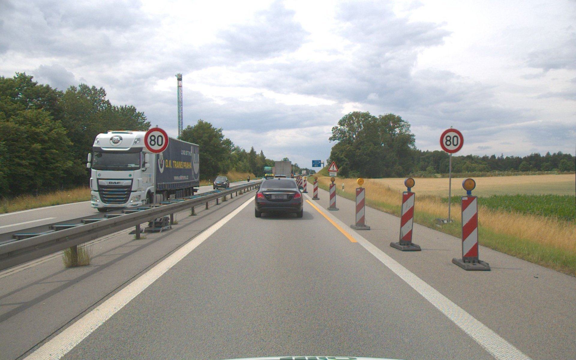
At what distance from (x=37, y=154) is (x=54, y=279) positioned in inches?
2292

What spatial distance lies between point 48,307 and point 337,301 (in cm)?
350

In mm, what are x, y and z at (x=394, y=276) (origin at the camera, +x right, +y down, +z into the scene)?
(1563, 1456, 7433)

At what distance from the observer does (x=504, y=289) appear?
264 inches

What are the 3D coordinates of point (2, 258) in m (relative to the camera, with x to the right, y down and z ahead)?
(-3.62, 0.96, 6.03)

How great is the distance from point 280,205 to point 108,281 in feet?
32.5

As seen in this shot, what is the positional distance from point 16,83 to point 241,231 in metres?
69.2

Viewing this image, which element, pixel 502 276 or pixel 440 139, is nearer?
pixel 502 276

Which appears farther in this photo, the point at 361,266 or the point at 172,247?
the point at 172,247

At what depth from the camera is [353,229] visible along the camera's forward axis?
47.0ft

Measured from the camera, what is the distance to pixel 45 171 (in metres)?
61.7

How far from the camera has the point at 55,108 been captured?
71663 millimetres

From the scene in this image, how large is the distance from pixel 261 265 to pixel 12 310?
3796 millimetres

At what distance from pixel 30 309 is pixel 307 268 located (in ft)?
13.4

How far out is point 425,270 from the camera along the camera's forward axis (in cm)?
805

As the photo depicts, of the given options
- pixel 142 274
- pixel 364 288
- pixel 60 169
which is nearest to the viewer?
pixel 364 288

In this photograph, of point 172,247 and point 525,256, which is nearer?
point 525,256

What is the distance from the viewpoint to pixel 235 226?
14950mm

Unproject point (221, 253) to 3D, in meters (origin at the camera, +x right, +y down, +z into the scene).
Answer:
(-1.40, 1.44, 9.57)

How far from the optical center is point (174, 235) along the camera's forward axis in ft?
43.0

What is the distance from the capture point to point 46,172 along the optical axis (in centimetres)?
6300

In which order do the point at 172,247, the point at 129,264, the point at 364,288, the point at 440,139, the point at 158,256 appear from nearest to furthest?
1. the point at 364,288
2. the point at 129,264
3. the point at 158,256
4. the point at 172,247
5. the point at 440,139

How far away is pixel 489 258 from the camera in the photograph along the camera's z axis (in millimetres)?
9270
